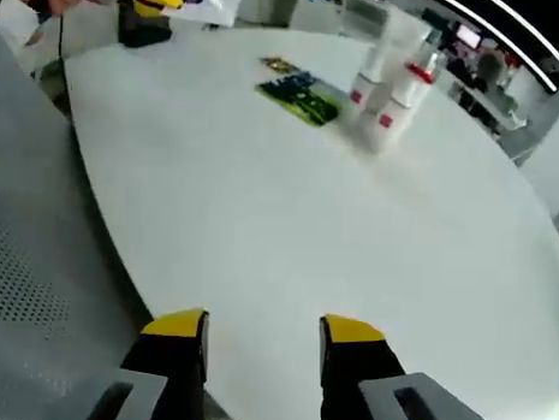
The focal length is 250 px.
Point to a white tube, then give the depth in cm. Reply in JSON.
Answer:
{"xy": [374, 66], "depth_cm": 26.1}

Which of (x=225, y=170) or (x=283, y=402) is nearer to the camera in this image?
(x=283, y=402)

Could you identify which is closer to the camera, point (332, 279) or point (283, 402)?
point (283, 402)

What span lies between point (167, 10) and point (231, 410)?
11.72 inches

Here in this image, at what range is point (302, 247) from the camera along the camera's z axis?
0.671ft

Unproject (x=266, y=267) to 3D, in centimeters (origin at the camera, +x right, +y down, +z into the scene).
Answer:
(-0.9, 4.3, 18.5)

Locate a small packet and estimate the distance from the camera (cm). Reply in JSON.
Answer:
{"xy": [279, 64], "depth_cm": 40.8}

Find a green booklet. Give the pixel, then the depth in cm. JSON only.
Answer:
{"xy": [302, 98], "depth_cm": 34.1}

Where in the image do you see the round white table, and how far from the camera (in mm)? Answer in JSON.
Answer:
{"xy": [255, 211], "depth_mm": 212}

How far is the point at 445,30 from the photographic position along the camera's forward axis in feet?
10.073

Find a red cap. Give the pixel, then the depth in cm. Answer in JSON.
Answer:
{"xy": [420, 74], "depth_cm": 24.0}

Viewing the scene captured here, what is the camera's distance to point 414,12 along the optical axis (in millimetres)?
3257

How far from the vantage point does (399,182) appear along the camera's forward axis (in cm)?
30.1

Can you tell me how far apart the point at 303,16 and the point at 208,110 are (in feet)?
9.098

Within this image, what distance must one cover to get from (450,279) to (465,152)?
40.8cm

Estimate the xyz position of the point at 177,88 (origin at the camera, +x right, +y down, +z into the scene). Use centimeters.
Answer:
(-13.2, -15.9, 28.8)

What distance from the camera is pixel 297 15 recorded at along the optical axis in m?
2.211

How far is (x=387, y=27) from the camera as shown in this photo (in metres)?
0.241

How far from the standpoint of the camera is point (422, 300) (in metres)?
0.206

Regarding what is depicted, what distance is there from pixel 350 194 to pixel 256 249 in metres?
0.122

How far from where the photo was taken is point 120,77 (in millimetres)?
277

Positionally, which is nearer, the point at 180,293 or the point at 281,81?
the point at 180,293
